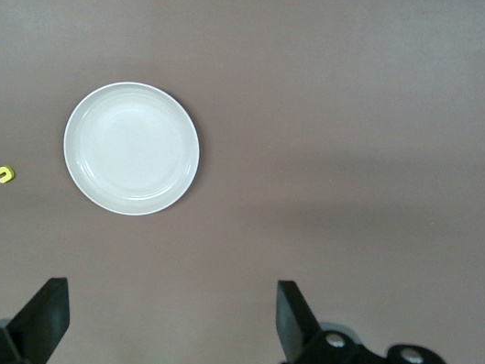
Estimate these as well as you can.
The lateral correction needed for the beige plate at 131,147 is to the left.
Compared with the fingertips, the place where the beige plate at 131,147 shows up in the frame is higher.
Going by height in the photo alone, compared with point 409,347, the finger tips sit higher.
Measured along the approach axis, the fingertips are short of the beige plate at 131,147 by 15 inches.
